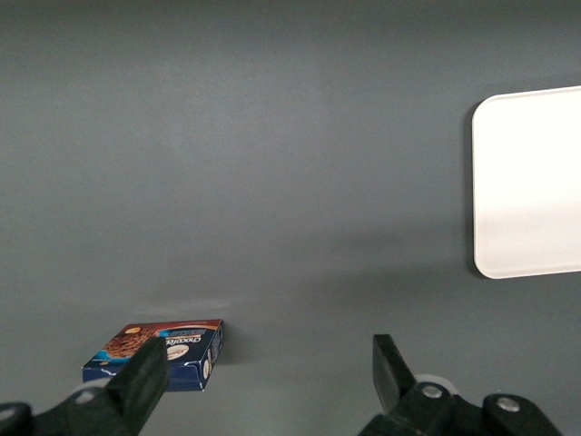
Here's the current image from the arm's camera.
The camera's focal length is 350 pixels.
Which lies at a shorter distance from the camera: the surface at <236, 391> or the surface at <248, 36>?
a. the surface at <248, 36>
b. the surface at <236, 391>
a.
What is the depth value of the surface at <28, 216>?
a. 24.2cm
b. 47.7cm
b.
For the log: distance between the surface at <365, 139> and the surface at <248, 36>?
a. 3.3cm
b. 10.7cm
c. 6.0cm
d. 19.1cm
d.
